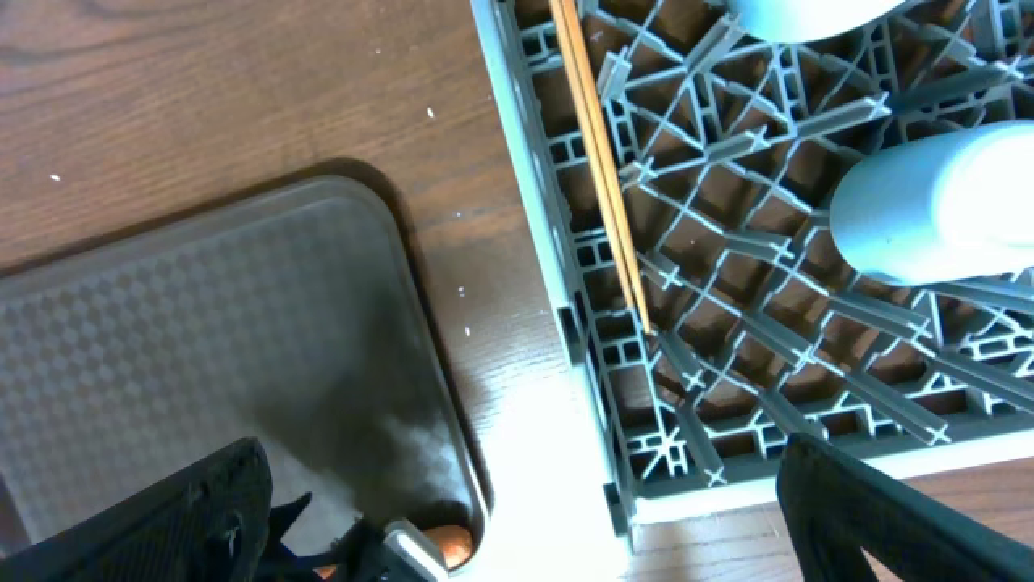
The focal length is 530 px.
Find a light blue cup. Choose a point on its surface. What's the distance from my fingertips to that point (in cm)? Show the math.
Where the fingertips would meet: at (511, 481), depth ≈ 9.5 cm
Light blue cup: at (936, 210), depth ≈ 20.6 cm
Ahead = object depth − fingertip depth = 20.6 − 9.5 = 11.1 cm
Right of the fingertips ≈ 16.9 cm
Down from the fingertips ≈ -6.6 cm
Distance = √(ahead² + right² + down²) = √(11.1² + 16.9² + (-6.6)²) = 21.3 cm
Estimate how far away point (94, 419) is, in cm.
41.6
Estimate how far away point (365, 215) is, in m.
0.363
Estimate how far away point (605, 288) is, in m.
0.338
